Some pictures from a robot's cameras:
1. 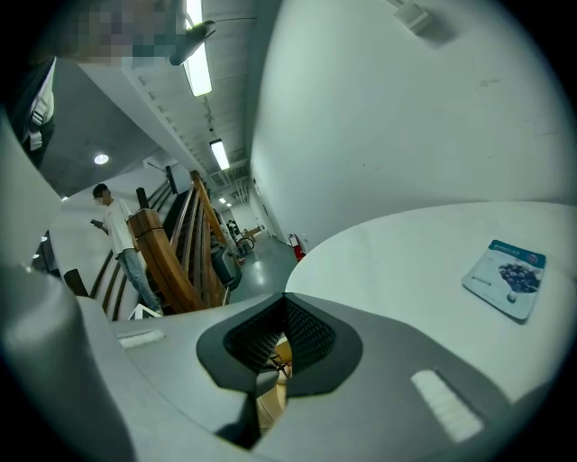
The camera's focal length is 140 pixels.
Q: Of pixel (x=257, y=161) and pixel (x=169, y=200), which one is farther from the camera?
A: pixel (x=169, y=200)
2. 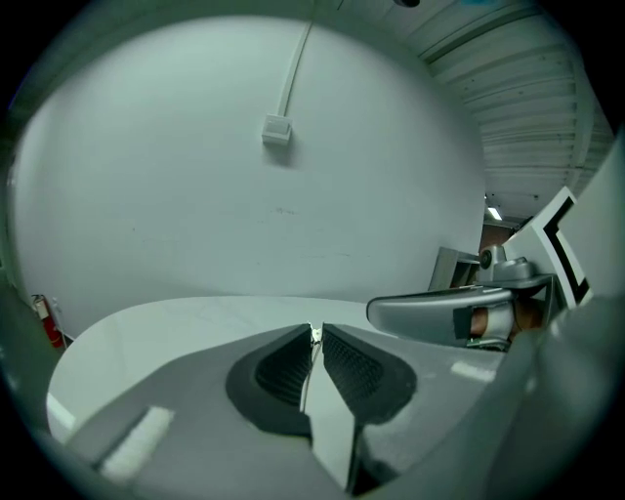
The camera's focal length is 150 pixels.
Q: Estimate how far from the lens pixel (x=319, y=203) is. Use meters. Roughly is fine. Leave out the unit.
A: 0.5
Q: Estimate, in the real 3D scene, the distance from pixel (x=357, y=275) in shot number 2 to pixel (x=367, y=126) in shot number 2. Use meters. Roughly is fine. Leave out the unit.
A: 0.6
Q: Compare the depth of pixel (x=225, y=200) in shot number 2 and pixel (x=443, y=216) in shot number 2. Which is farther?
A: pixel (x=443, y=216) in shot number 2
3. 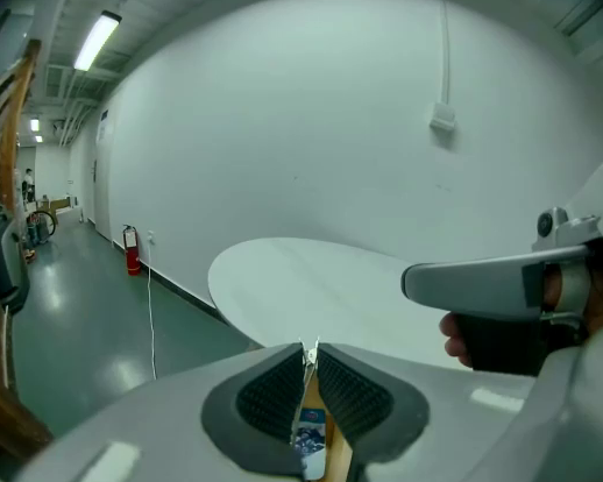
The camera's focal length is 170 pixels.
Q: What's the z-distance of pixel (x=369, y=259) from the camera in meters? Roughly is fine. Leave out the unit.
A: 0.5
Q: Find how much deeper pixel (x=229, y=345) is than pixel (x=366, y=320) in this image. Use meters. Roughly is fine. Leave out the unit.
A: 0.7
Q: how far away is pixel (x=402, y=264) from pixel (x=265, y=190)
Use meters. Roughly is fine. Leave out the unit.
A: 0.6
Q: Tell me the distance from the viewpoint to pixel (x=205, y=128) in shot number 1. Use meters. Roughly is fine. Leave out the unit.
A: 1.6
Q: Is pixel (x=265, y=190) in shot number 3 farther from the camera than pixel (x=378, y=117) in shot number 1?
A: Yes
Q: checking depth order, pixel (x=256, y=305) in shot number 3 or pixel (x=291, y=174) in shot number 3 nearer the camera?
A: pixel (x=256, y=305) in shot number 3
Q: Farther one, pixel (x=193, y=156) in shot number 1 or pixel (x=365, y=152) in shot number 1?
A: pixel (x=193, y=156) in shot number 1
